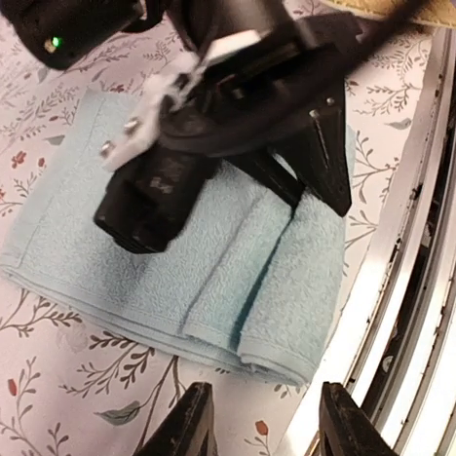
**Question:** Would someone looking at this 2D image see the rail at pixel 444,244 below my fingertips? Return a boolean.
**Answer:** false

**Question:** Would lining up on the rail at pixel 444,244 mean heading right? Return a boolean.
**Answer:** true

